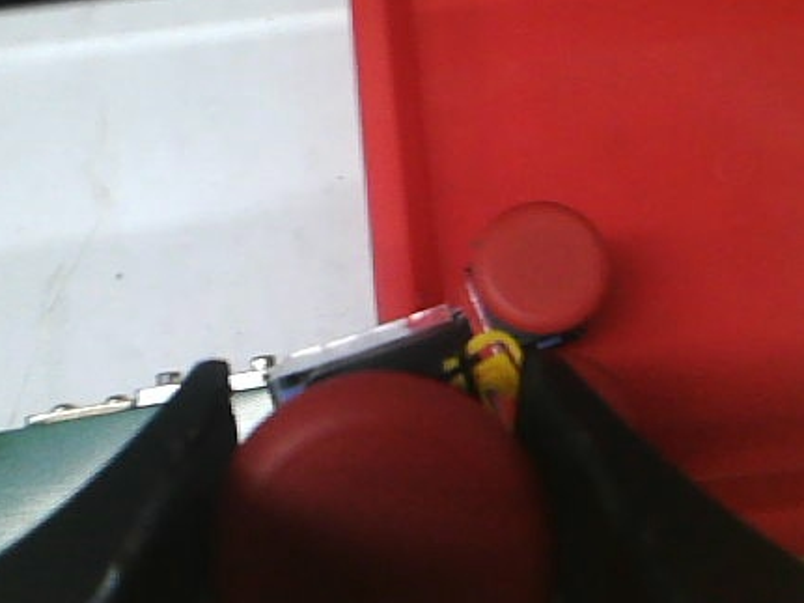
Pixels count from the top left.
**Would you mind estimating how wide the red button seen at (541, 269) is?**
Side to side, the width of the red button seen at (541, 269) is about 4 cm.

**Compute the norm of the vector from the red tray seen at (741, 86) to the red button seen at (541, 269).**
Going straight from the red tray seen at (741, 86) to the red button seen at (541, 269) covers 14 cm.

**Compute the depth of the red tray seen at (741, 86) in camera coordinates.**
The red tray seen at (741, 86) lies at roughly 35 cm from the camera.

